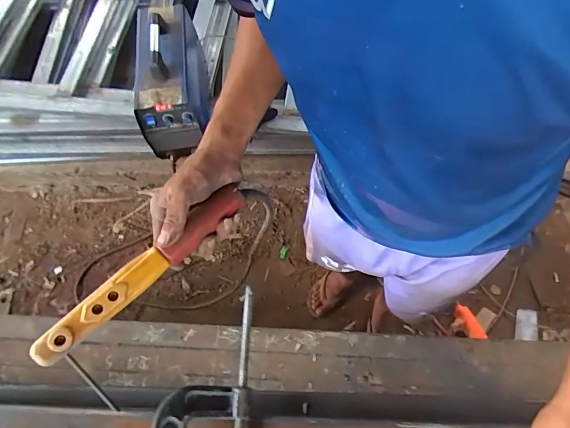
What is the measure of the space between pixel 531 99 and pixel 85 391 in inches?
25.87

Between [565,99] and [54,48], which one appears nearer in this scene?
[565,99]

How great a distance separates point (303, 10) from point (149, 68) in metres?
0.81

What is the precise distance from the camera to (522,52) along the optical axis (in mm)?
190

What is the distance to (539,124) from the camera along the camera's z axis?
0.23 metres

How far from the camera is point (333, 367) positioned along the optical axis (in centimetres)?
66.9

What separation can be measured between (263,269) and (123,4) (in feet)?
3.81

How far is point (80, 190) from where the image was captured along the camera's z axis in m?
1.67

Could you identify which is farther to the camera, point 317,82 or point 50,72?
point 50,72

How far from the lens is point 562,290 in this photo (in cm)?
130.2

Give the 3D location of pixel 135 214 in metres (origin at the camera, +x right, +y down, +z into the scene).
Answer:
(-0.624, -0.001, 1.633)

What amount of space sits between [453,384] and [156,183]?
135.8 centimetres

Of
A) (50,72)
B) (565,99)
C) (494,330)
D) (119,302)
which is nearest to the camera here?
(565,99)

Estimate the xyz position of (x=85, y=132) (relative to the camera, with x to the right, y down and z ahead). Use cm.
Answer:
(-70.8, -29.3, 138.8)

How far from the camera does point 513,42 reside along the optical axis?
188mm

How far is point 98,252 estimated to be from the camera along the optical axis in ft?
5.17

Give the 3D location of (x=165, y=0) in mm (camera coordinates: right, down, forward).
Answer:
(-500, -899, 1598)

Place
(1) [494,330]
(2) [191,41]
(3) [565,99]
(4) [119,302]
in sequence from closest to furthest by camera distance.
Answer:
(3) [565,99], (4) [119,302], (2) [191,41], (1) [494,330]

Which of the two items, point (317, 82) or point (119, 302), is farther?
point (119, 302)

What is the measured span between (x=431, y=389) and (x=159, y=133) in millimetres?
878

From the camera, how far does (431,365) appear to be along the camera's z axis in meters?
0.65

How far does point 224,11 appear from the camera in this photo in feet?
4.57

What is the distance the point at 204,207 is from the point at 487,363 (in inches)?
22.08
